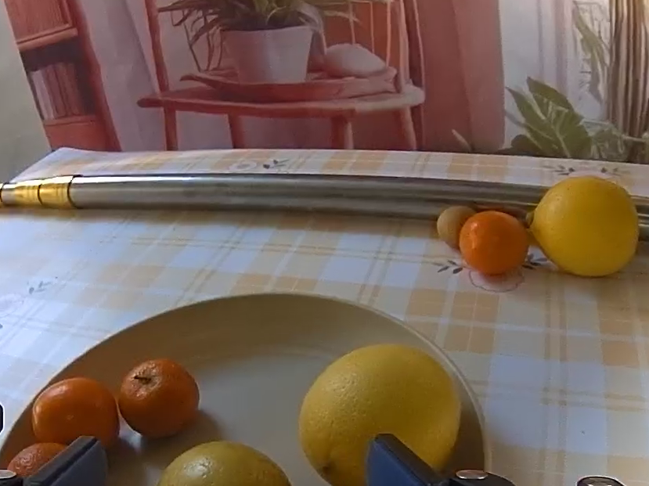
Would the claim 'the yellow fruit at <383, 388> sits to the left of the orange at <156, 391> from the camera's view' be accurate? -> no
If a person described the orange at <156, 391> as being to the left of the yellow fruit at <383, 388> here, did they get it right? -> yes
